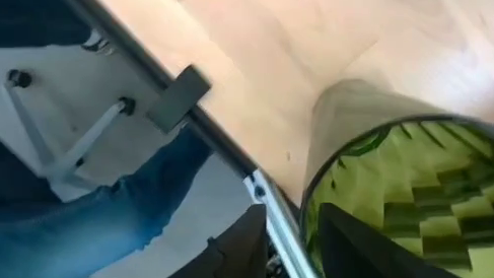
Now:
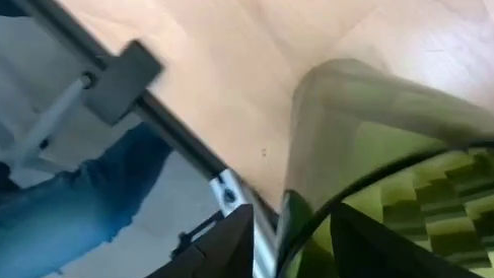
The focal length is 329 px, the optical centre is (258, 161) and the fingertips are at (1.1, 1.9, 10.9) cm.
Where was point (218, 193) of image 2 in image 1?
[250, 189]
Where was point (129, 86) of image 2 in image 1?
[183, 101]
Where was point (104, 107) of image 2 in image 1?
[162, 117]
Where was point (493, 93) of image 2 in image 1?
[478, 106]
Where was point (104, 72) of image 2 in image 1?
[165, 91]
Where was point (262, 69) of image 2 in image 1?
[288, 88]
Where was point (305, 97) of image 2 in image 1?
[322, 110]
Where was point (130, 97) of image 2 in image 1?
[184, 109]
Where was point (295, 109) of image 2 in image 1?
[314, 119]
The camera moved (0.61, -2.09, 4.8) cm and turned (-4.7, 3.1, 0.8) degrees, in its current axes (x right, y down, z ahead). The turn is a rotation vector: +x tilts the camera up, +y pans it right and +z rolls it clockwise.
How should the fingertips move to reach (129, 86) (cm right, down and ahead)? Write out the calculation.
Match in image 1: (183, 101)
Lens distortion: small
Without the rotation = (183, 101) rotated by (4.7, -3.1, -0.8) degrees = (161, 73)
Shift in x = 161 − 129 = 32 px
Pixels from centre = 161 − 258 = -97 px
Depth = (focal length × move right − pixels from centre × move ahead) ÷ shift = (329 × 0.61 − (-97) × 4.8) ÷ 32 = (200.69 − (-465.6)) ÷ 32 = 666.29 ÷ 32 = 20.8 cm
Right of the camera = (x − centre x) × depth ÷ focal length = (129 − 258) × 20.8 ÷ 329 = -8.2 cm
Down from the camera = (y − centre y) × depth ÷ focal length = (86 − 161) × 20.8 ÷ 329 = -4.7 cm
From the fingertips = (right, down, depth) − fingertips = (-8.2, -4.7, 20.8) − (1.1, 1.9, 10.9) = (-9.3, -6.6, 9.9) cm
If I closed now, would that point be between the fingertips? no
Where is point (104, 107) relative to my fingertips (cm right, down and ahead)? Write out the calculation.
Match in image 1: (162, 117)
Lens distortion: small
Without the rotation = (162, 117) rotated by (4.7, -3.1, -0.8) degrees = (140, 90)
Shift in x = 140 − 104 = 36 px
Pixels from centre = 140 − 258 = -118 px
Depth = (focal length × move right − pixels from centre × move ahead) ÷ shift = (329 × 0.61 − (-118) × 4.8) ÷ 36 = (200.69 − (-566.4)) ÷ 36 = 767.09 ÷ 36 = 21.3 cm
Right of the camera = (x − centre x) × depth ÷ focal length = (104 − 258) × 21.3 ÷ 329 = -10.0 cm
Down from the camera = (y − centre y) × depth ÷ focal length = (107 − 161) × 21.3 ÷ 329 = -3.5 cm
From the fingertips = (right, down, depth) − fingertips = (-10.0, -3.5, 21.3) − (1.1, 1.9, 10.9) = (-11.1, -5.4, 10.4) cm
If I closed now, would that point be between the fingertips? no
